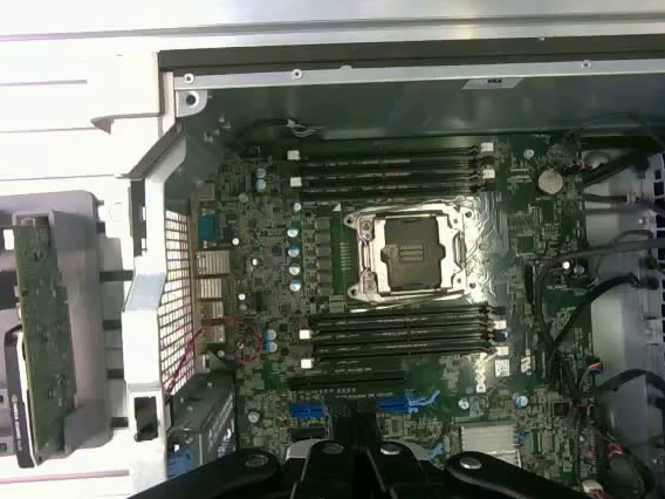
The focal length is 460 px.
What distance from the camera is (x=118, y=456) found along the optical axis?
0.371 metres

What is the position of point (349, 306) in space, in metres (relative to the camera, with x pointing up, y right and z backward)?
(-0.044, 0.013, -0.359)

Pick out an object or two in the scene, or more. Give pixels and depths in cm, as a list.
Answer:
- motherboard [516, 262]: 36.5 cm
- processor socket [410, 251]: 35.9 cm

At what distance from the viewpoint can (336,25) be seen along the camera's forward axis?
1.239 feet

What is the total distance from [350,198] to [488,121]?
114 mm

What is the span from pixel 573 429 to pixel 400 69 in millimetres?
315

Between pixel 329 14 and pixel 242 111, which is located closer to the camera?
pixel 242 111

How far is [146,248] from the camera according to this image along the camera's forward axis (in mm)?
223

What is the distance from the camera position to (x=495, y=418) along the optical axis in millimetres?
363

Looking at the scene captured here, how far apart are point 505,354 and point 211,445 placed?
0.220 m

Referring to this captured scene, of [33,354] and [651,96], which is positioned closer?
[651,96]

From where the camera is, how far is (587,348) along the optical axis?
366mm

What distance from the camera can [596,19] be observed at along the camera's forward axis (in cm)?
37.9

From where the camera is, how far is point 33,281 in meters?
0.302

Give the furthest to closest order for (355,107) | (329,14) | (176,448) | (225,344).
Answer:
(329,14), (225,344), (355,107), (176,448)

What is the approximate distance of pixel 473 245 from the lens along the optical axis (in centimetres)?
36.3

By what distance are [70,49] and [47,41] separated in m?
0.021

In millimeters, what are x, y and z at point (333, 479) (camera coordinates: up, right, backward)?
(-46, 0, -93)
